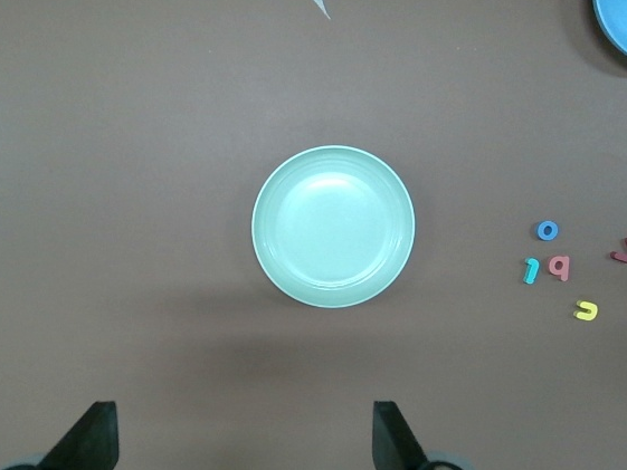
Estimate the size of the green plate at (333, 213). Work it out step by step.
Real size ≈ 19.6 cm
Opposite edges: (333, 145), (333, 307)
Apparent size = 307 − 145 = 162 px
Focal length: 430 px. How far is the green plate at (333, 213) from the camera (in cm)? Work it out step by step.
Depth = focal length × real size ÷ apparent size = 430 × 19.6 ÷ 162 = 52.0 cm
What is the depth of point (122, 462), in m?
0.591
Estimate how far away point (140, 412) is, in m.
0.582
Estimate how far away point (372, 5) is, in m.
0.512
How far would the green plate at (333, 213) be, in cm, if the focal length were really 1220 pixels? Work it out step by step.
Depth = focal length × real size ÷ apparent size = 1220 × 19.6 ÷ 162 = 147.6 cm
